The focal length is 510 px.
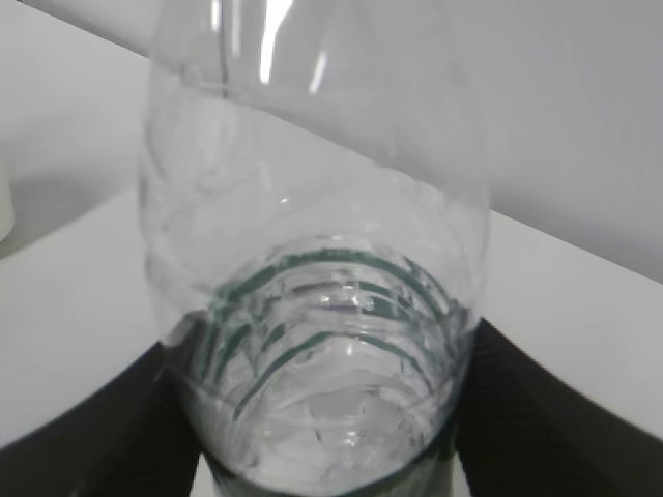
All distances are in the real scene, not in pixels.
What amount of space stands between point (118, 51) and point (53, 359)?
14.81 inches

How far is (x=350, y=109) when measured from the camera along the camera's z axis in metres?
0.404

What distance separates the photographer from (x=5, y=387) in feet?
0.903

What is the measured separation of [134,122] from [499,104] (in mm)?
306

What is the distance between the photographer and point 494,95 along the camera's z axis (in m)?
0.350

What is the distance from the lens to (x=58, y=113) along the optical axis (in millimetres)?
458

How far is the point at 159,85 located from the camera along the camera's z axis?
0.479 meters

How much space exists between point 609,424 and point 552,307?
26.2cm

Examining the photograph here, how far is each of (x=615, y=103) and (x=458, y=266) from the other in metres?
0.137

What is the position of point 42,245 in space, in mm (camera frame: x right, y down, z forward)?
(-196, 11, 346)

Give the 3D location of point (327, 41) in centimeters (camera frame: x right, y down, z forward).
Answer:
(-0.5, -14.5, 39.4)

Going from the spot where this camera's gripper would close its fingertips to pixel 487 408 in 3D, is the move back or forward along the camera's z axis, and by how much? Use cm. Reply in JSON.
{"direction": "back", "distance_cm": 2.9}

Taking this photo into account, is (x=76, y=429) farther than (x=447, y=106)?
No

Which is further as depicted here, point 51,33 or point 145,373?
point 51,33

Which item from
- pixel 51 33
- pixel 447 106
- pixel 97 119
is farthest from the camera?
pixel 51 33

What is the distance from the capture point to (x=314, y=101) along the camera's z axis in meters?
0.412

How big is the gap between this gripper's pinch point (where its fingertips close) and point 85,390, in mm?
210

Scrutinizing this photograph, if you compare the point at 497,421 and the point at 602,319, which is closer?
the point at 497,421

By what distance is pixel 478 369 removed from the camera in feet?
0.315

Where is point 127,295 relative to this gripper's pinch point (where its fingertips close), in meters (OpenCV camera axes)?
(-0.127, 0.016, 0.197)

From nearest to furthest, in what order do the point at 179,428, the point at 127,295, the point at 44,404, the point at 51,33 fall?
1. the point at 179,428
2. the point at 44,404
3. the point at 127,295
4. the point at 51,33

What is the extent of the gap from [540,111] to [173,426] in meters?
0.317

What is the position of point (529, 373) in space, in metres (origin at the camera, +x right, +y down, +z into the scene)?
(0.034, 0.025, 0.088)

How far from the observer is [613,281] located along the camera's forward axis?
1.090 ft

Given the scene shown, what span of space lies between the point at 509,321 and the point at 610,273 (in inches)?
3.37

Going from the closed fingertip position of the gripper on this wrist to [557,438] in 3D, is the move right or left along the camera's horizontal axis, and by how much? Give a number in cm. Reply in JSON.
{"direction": "right", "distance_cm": 3.1}

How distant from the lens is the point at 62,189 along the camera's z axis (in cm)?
38.6
